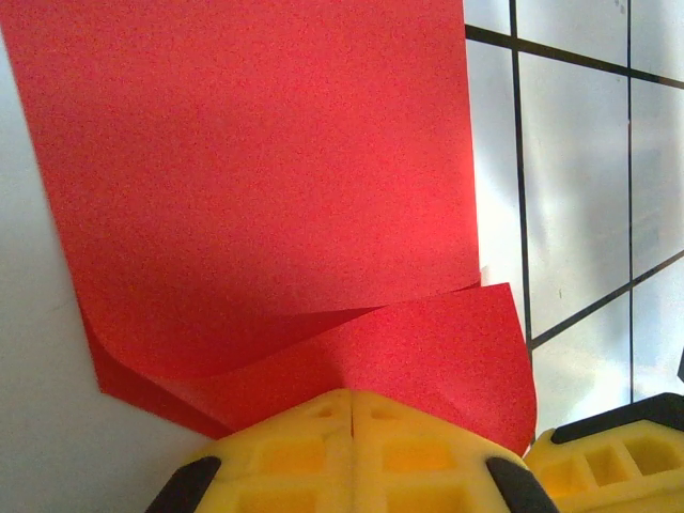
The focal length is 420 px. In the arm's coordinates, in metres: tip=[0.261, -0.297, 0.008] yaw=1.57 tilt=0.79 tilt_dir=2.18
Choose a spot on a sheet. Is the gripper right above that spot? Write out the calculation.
Sheet: pixel (267, 160)
Where the gripper would land: (340, 409)
Offset right in the picture ≈ -0.019 m
Offset up in the picture ≈ 0.053 m
Picture right, in the arm's axes = (cos(yaw), sin(yaw)) = (cos(1.57), sin(1.57)) = (0.001, 1.000)
Picture up, in the arm's axes = (-sin(yaw), cos(yaw)) = (-1.000, 0.001)
Move = offset right * picture right + offset up * picture up = -0.019 * (0.001, 1.000) + 0.053 * (-1.000, 0.001) = (-0.053, -0.019) m
New position = tip + move = (0.261, -0.297) + (-0.053, -0.019) = (0.208, -0.316) m
Distance to move = sqrt((-0.053)^2 + (-0.019)^2) = 0.056 m
Lined up (within 0.02 m)? 0.056 >= 0.02, so no
